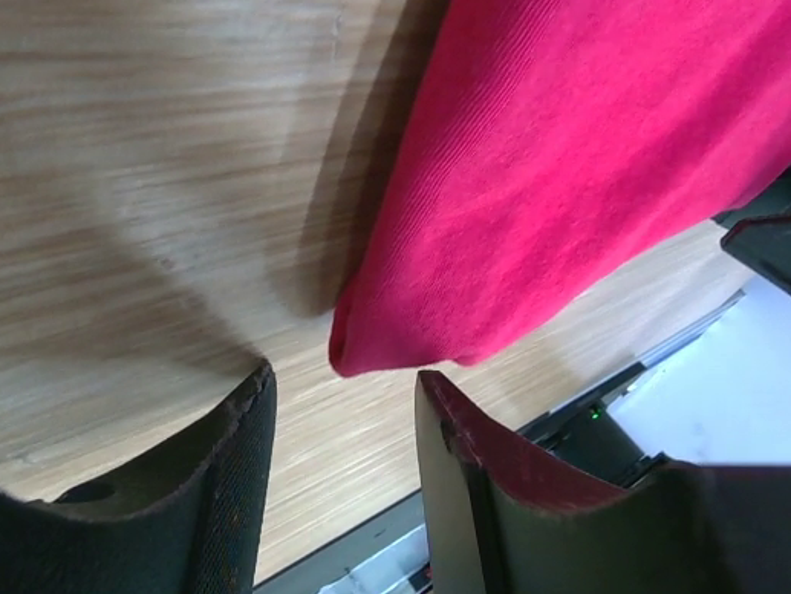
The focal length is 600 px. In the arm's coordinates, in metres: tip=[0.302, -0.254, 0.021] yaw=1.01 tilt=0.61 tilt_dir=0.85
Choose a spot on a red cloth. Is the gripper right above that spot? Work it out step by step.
Red cloth: at (623, 83)
Where the gripper would land: (322, 341)
Offset right in the image ~ 0.062 m
Offset up in the image ~ 0.061 m
Image right, in the arm's axes = (cos(yaw), sin(yaw)) = (cos(1.01), sin(1.01)) = (0.532, 0.847)
Image up, in the arm's axes = (-sin(yaw), cos(yaw)) = (-0.847, 0.532)
Move = offset right * image right + offset up * image up = 0.062 * (0.532, 0.847) + 0.061 * (-0.847, 0.532) = (-0.019, 0.085) m
Goal = tip + move = (0.302, -0.254) + (-0.019, 0.085) = (0.283, -0.169) m
Distance to move = sqrt((-0.019)**2 + 0.085**2) = 0.087 m
Lined up (within 0.02 m)? 0.087 >= 0.02, so no
